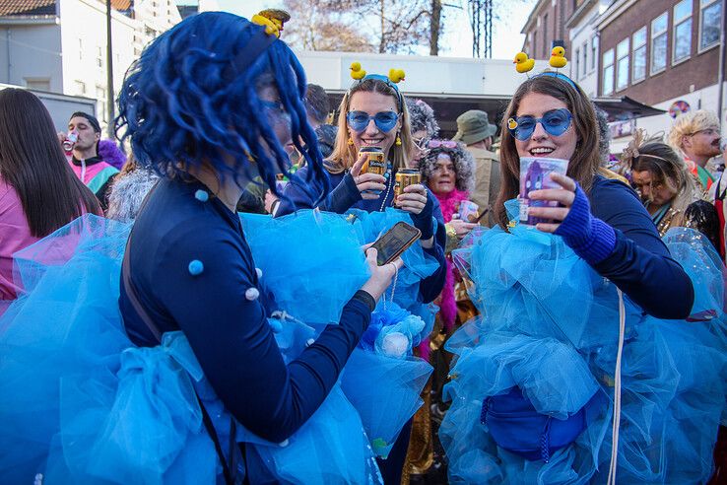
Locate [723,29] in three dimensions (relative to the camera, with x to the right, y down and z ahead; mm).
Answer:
(9736, -5767, 14562)

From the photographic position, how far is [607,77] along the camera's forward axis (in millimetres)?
25359

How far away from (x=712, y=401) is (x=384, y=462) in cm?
126

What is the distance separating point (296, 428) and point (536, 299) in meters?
1.03

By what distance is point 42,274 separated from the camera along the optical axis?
5.24 ft

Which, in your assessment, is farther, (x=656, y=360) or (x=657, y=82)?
(x=657, y=82)

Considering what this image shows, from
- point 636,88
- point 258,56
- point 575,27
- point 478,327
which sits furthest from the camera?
point 575,27

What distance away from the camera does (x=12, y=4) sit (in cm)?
2564

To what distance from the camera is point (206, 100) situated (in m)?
1.16

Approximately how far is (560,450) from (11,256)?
2.48 m

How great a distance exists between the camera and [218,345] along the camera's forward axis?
1.13 metres

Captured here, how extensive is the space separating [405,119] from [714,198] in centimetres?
237

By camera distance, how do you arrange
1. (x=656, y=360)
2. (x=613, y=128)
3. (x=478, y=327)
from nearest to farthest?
(x=656, y=360) < (x=478, y=327) < (x=613, y=128)

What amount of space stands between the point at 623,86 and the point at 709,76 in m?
7.86

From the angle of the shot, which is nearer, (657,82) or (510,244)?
(510,244)

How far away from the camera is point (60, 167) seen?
2695mm

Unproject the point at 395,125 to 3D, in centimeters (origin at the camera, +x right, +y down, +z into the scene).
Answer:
(16, -60, 278)

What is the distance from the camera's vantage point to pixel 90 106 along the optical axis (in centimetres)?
980

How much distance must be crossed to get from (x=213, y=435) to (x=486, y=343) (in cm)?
112

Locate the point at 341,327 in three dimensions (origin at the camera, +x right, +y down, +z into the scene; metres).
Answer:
(-0.06, 0.23, 1.44)

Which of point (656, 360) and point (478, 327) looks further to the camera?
point (478, 327)

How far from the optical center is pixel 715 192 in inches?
148

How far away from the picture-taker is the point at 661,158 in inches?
133
